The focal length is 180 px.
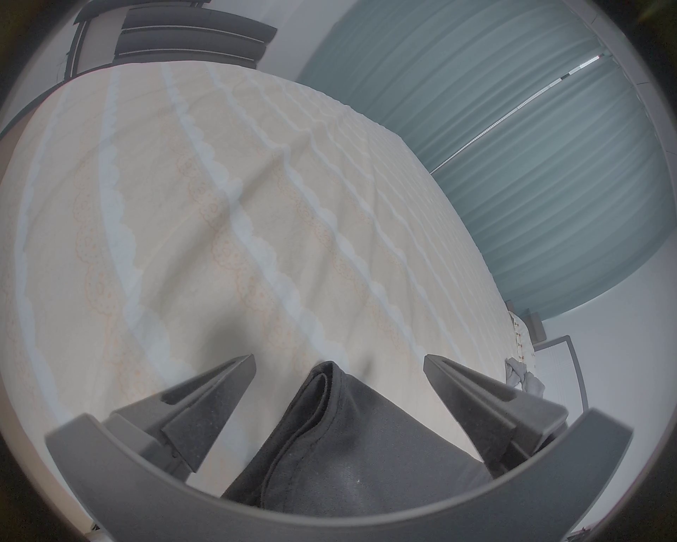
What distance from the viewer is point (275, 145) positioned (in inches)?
6.65

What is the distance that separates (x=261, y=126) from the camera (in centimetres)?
17.4

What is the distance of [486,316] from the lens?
1.433 feet

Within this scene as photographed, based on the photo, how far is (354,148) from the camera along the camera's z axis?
12.30 inches

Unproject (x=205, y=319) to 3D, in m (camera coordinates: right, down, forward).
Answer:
(-0.068, 0.025, 0.079)

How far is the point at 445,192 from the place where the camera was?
49.88 inches

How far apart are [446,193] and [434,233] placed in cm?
122.3

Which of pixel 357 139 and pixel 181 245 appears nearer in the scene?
pixel 181 245

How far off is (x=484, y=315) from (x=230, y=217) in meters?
0.613

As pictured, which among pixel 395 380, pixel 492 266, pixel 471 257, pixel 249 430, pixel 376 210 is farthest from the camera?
pixel 492 266

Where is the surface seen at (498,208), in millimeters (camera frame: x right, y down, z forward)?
(1232, -478, 1068)

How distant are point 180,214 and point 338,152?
0.247m

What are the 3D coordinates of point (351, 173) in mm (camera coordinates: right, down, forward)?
(21, -144, 248)

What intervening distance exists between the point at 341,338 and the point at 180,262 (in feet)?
0.366

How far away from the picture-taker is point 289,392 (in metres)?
0.090

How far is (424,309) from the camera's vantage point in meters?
0.214

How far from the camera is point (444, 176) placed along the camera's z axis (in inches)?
47.77

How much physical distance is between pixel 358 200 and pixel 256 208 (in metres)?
0.134

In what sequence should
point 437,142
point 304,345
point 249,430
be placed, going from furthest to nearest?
1. point 437,142
2. point 304,345
3. point 249,430

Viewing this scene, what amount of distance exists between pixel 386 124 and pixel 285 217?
1724mm

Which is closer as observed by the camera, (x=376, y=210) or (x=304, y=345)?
(x=304, y=345)

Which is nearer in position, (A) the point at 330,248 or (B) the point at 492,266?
(A) the point at 330,248

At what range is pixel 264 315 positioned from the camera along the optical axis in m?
0.100
